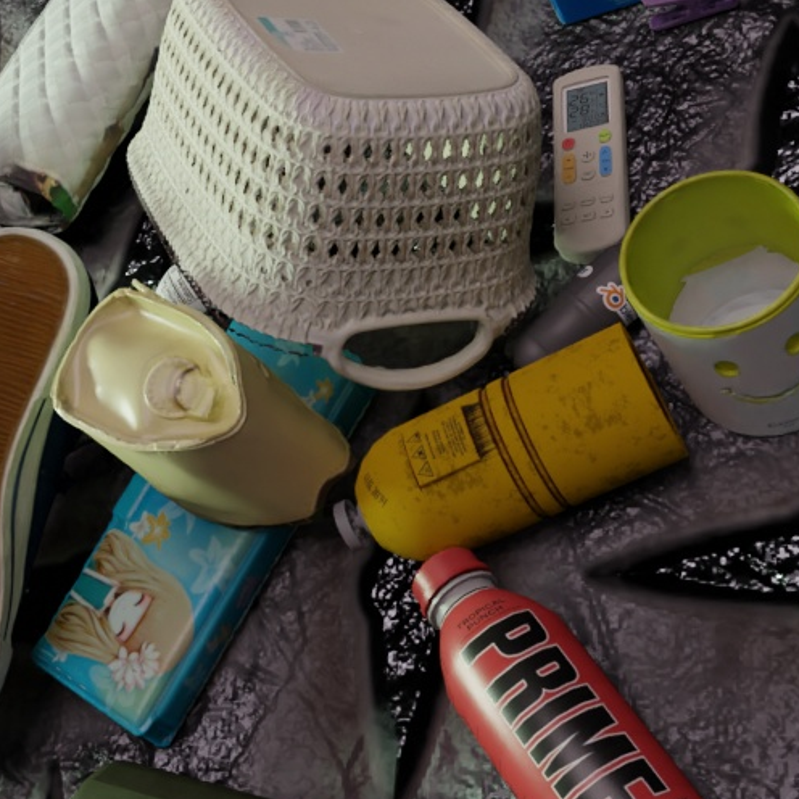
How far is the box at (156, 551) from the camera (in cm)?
79.9
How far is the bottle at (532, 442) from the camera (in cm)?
71.0
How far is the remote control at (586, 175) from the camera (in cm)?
80.6
